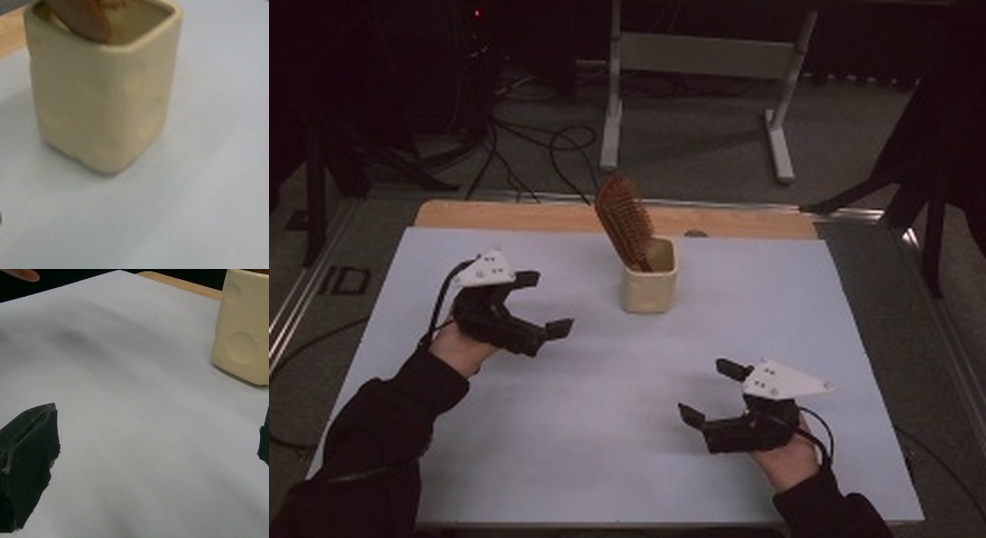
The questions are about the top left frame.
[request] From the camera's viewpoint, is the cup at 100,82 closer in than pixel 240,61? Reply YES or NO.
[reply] YES
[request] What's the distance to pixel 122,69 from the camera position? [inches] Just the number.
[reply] 9.1
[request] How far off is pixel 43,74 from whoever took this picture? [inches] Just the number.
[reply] 10.3
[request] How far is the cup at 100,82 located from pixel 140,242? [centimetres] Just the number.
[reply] 10.6
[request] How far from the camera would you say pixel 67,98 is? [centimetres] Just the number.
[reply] 26.2
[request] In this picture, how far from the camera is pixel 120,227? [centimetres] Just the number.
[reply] 26.8
